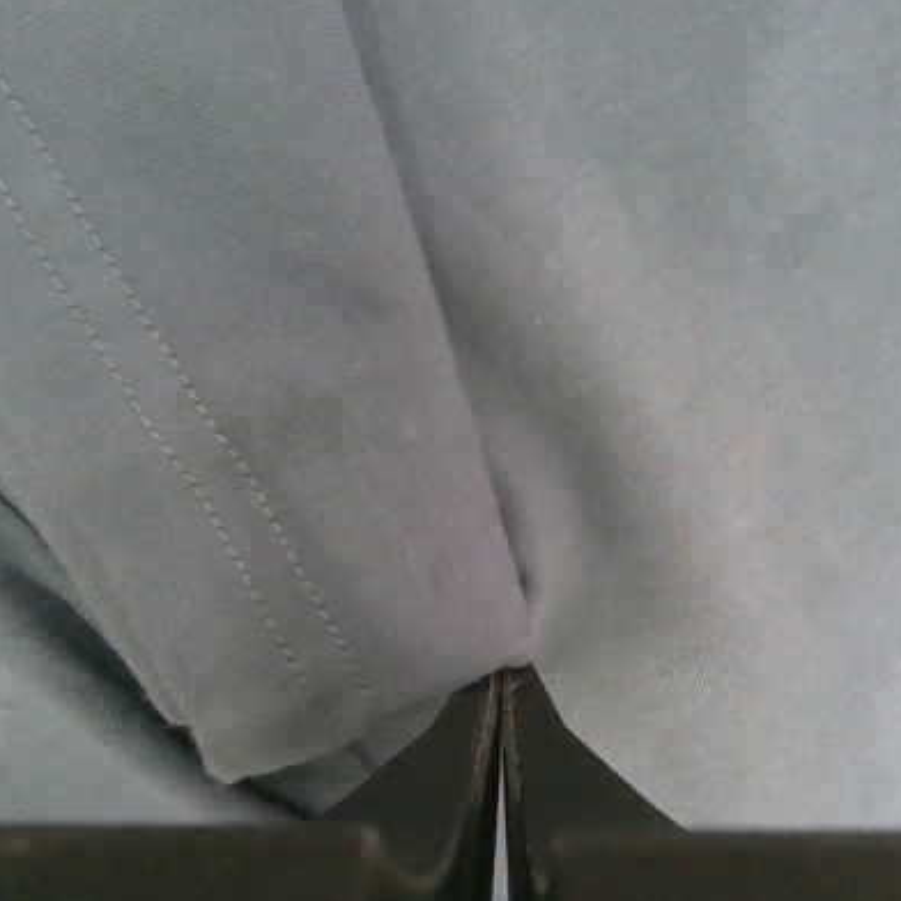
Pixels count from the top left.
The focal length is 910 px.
State the lateral offset of the cloth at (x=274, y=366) with respect to the gripper tips. Left 2.9 centimeters
Robot, how far forward along the gripper's axis is the cloth from your fingertips? 1.1 centimeters
